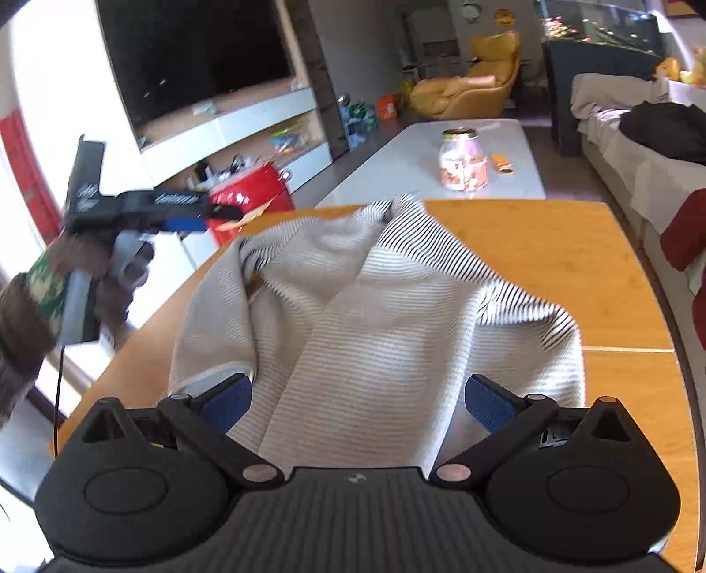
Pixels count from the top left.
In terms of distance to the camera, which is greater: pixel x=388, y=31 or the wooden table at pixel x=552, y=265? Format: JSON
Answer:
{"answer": "pixel x=388, y=31"}
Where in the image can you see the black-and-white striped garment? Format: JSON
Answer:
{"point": [380, 318]}
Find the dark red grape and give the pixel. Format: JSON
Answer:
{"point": null}
